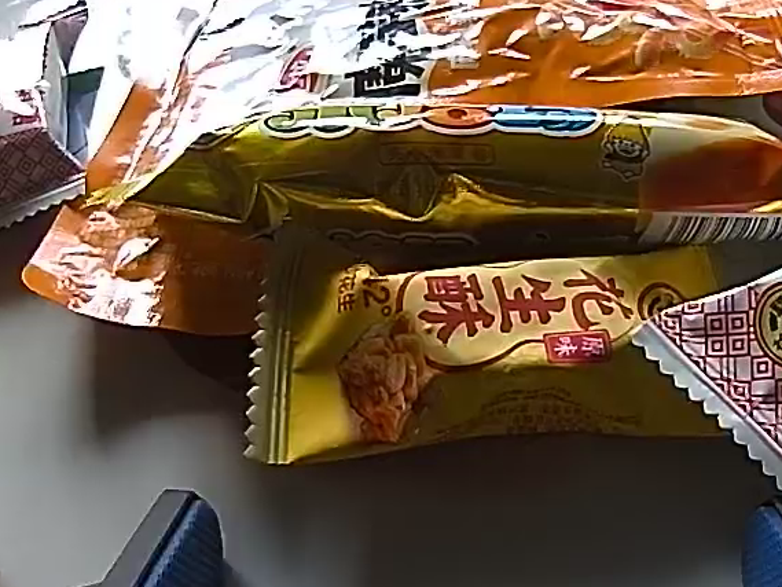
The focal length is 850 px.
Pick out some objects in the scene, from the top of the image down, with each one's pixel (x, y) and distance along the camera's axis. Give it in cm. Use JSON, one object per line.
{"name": "orange snack packet", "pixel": [128, 263], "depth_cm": 14.4}
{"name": "yellow candy wrapper", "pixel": [353, 359], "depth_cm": 12.2}

